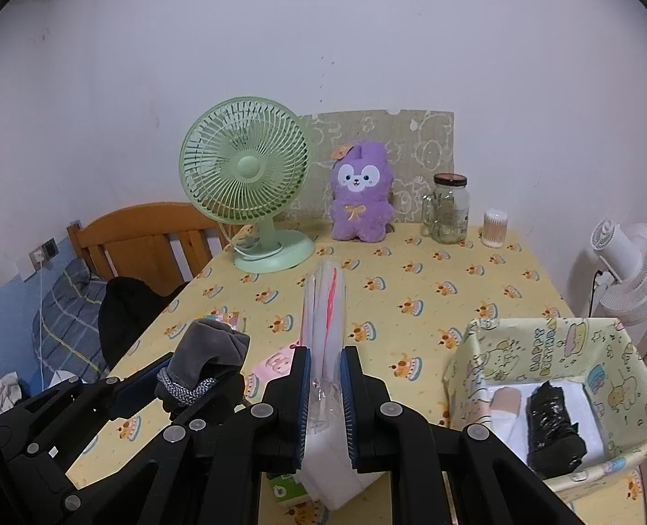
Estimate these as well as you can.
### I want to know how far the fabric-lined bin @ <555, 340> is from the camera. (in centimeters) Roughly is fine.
~20 centimeters

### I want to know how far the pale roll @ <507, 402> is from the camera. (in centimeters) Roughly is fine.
~21 centimeters

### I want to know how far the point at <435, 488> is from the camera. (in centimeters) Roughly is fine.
~4 centimeters

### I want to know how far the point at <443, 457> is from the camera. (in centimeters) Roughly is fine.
~6 centimeters

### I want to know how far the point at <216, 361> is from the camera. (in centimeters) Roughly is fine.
~12 centimeters

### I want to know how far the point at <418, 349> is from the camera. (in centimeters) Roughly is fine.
~33 centimeters

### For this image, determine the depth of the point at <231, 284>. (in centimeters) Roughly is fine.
~52 centimeters

